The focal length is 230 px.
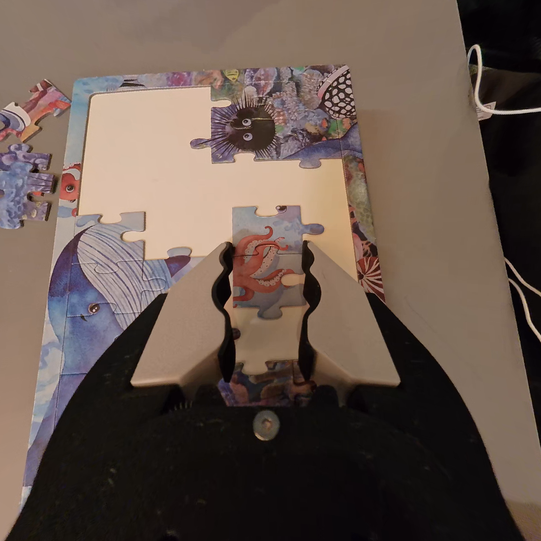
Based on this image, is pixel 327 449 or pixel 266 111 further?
pixel 266 111

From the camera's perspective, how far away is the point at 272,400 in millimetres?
135

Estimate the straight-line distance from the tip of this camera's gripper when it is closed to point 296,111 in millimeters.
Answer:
111

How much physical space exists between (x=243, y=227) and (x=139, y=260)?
0.241 ft

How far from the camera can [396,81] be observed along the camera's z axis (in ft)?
0.587

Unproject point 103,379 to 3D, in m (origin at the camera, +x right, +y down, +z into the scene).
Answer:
(-0.046, 0.030, 0.063)

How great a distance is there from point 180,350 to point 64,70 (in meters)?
0.256

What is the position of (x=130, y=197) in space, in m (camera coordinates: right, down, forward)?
(-0.099, -0.052, 0.161)

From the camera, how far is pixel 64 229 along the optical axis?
15.6 cm

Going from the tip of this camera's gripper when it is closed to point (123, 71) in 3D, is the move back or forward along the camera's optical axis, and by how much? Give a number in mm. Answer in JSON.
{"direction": "forward", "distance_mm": 29}

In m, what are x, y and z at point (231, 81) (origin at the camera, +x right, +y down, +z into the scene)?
(-0.031, -0.149, 0.179)

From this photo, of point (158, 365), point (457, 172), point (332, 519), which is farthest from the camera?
point (457, 172)

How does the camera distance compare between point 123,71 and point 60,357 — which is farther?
point 123,71

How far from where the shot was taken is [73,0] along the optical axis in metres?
0.195

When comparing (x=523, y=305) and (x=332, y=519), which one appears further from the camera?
(x=523, y=305)

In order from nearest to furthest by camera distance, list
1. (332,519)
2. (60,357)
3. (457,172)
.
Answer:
1. (332,519)
2. (60,357)
3. (457,172)

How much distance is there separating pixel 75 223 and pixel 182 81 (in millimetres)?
135

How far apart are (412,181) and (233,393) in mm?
187

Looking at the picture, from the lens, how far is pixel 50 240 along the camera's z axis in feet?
0.513

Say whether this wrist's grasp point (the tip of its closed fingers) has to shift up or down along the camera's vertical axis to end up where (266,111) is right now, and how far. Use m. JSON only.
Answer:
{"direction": "up", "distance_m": 0.107}

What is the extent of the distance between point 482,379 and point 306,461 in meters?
0.156

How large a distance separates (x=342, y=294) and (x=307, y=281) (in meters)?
0.021

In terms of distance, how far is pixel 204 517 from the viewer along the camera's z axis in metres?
0.038

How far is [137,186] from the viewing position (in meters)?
0.162

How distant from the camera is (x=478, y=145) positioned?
168 mm

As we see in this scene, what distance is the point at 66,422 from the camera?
54mm

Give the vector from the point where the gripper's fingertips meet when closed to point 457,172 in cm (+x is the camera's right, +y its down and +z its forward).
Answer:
(13.5, -5.7, 1.2)
